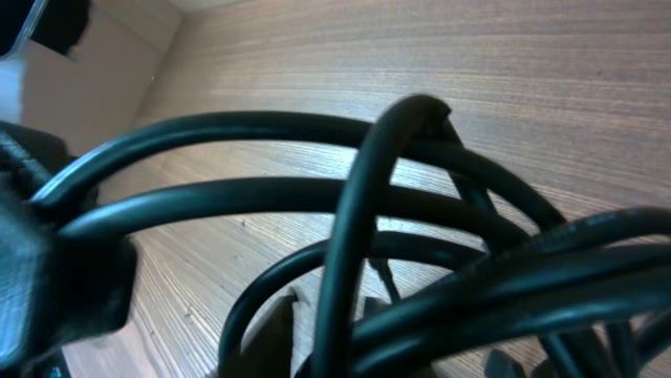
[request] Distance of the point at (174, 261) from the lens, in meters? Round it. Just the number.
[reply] 0.54
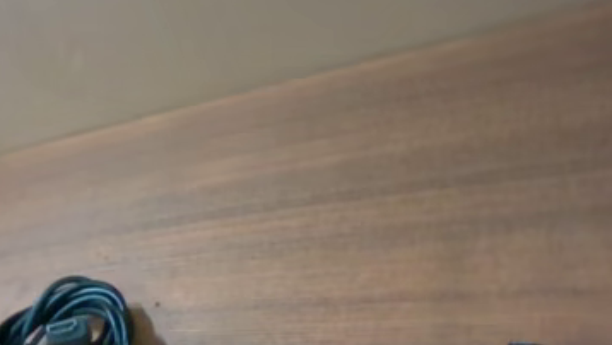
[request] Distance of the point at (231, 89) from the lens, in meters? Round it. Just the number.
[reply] 0.66
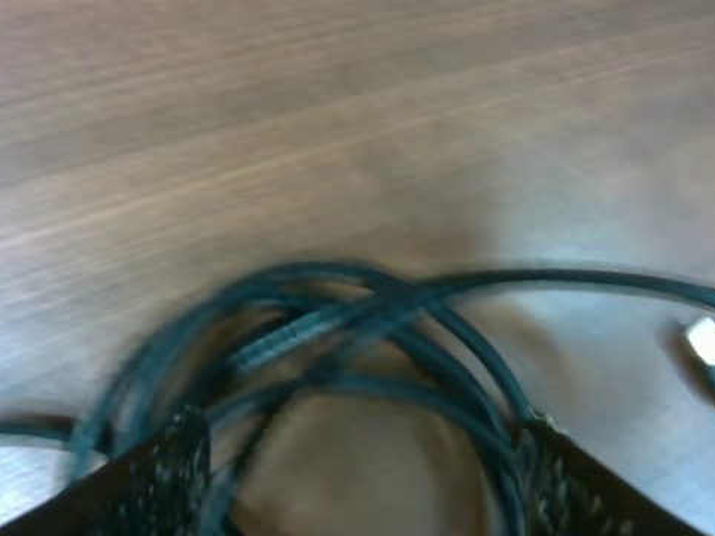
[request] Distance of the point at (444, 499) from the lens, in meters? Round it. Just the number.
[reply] 0.14
